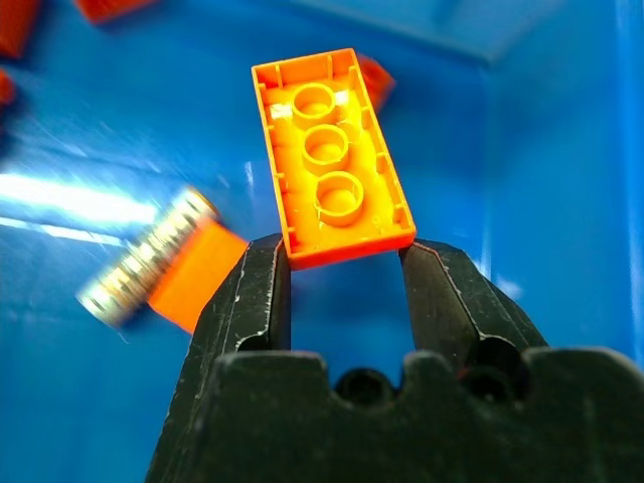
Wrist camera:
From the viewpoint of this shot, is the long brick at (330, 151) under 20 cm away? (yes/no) yes
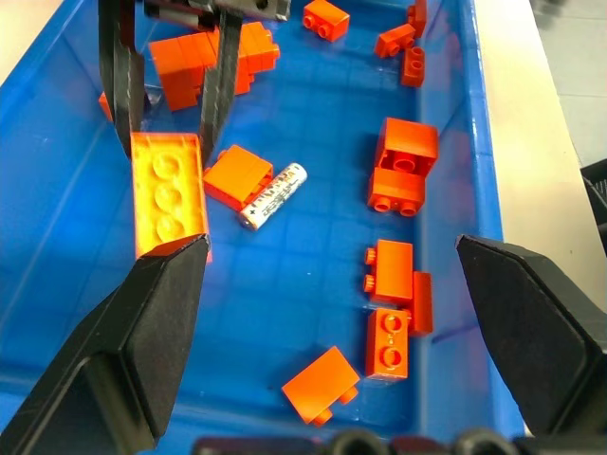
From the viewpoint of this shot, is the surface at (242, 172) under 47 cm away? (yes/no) yes
